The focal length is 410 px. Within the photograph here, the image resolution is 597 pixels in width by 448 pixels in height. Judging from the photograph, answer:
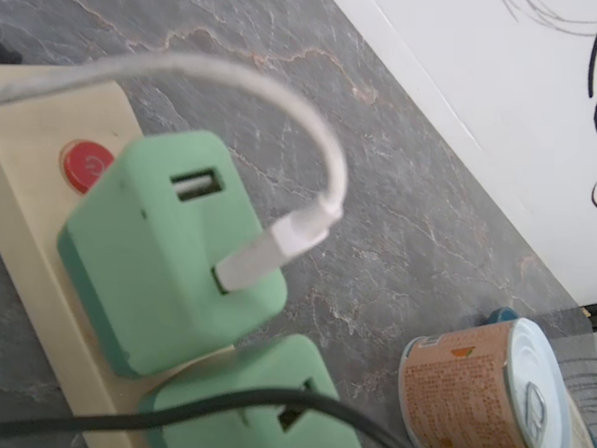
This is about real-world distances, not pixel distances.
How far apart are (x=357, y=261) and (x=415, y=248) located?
0.076 metres

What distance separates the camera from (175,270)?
7.8 cm

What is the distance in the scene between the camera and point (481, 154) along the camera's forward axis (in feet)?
1.559

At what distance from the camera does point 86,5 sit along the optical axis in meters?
0.172

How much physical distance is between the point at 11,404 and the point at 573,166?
0.528m

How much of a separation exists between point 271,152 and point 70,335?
0.148 metres

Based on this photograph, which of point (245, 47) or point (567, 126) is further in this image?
point (567, 126)

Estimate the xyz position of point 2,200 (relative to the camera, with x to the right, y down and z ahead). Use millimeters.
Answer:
(-80, -6, 105)

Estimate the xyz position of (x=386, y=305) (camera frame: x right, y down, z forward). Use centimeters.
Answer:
(5.3, 4.9, 26.0)

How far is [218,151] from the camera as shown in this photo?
9.3 cm

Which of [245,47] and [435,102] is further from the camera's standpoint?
[435,102]

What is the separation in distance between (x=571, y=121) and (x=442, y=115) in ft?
0.383

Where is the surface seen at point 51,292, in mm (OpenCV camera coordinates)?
(-65, 17, 100)

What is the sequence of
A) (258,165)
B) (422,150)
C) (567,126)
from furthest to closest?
(567,126) > (422,150) > (258,165)

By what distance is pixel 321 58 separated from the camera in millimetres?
297

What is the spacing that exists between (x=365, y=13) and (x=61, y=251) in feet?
1.151

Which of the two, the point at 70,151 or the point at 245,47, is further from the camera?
the point at 245,47

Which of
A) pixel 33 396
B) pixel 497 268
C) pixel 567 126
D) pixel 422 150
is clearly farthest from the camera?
pixel 567 126

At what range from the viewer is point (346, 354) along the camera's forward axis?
21.9cm

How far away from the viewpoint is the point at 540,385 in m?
0.231

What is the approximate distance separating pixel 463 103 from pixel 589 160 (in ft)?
0.485

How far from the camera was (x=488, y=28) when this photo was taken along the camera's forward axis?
0.388m

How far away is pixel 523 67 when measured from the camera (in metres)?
0.409
